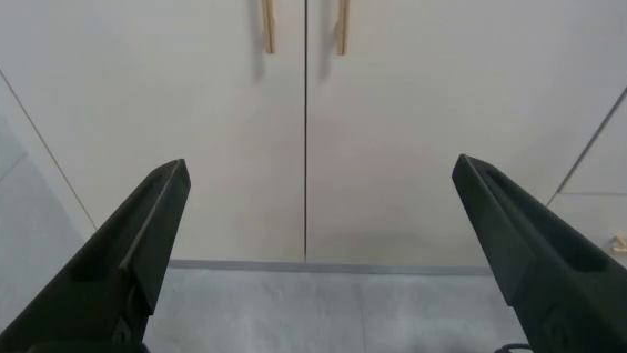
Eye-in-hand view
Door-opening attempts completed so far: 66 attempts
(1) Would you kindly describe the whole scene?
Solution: Two pale, closed cabinet doors with light-coloured bar handles stand side by side above a grey floor. The dark fingers of a gripper reach in from the left and right edges of the view.
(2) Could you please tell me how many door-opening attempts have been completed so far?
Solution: 66 attempts
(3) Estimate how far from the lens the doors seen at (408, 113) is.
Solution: 433 mm
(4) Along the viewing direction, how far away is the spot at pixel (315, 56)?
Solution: 385 mm
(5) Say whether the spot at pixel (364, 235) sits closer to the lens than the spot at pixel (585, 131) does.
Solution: no
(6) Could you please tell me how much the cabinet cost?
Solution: I can't tell its price from the photo.
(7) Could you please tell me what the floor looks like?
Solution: Grey and smooth, with faint seams
